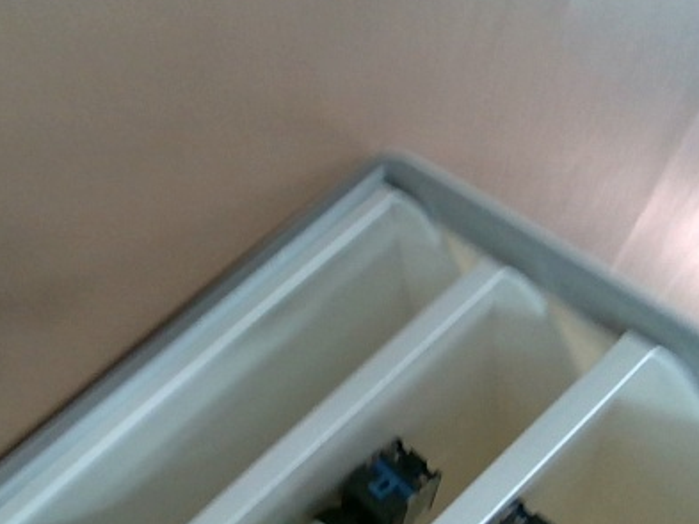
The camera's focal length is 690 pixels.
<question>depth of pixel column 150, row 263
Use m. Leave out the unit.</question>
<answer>0.282</answer>
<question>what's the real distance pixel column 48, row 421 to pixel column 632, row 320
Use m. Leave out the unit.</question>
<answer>0.248</answer>
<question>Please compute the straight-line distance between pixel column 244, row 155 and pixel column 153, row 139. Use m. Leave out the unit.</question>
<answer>0.046</answer>
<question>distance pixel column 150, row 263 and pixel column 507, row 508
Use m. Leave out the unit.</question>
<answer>0.173</answer>
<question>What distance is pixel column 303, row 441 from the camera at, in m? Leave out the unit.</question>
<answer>0.262</answer>
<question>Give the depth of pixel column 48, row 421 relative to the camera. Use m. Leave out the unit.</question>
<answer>0.288</answer>
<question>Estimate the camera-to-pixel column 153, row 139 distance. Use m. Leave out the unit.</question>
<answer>0.251</answer>
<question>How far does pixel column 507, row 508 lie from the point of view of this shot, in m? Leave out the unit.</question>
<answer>0.263</answer>
